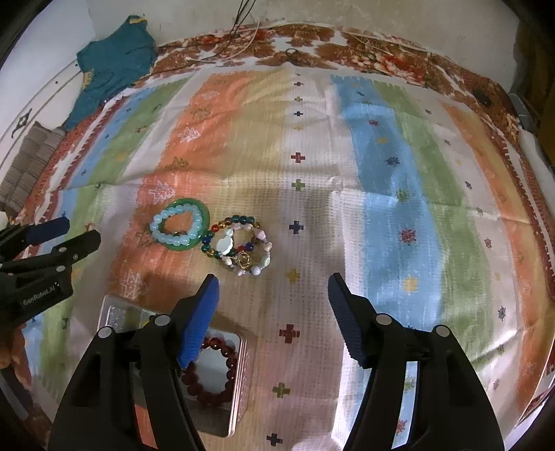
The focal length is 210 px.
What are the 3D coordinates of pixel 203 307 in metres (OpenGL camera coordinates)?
(-0.035, -0.039, -0.093)

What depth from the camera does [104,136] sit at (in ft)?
1.213

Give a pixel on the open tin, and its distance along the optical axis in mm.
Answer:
[239,350], 130 mm

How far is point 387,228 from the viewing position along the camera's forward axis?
0.763 ft

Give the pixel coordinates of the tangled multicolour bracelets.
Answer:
(243, 250)

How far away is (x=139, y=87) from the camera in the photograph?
0.488 m

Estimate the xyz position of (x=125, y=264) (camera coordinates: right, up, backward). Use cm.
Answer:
(-19.4, -4.9, -22.1)

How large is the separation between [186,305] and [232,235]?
155 millimetres

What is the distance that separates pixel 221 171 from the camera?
0.910 ft

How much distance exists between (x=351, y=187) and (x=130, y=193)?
1.031ft

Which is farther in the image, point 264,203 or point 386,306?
point 264,203

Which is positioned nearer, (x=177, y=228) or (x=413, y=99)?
(x=177, y=228)

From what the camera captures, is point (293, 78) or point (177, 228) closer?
point (177, 228)

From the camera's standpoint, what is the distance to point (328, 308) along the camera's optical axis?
19.2 centimetres

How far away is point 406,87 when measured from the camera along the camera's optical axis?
1.379 ft

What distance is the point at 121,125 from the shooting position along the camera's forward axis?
37.9 centimetres

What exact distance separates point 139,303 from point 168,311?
0.043m

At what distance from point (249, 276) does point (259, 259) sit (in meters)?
0.022

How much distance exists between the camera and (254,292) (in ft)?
0.698

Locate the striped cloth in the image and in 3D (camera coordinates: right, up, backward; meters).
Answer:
(382,173), at (0.146, 0.074, -0.265)
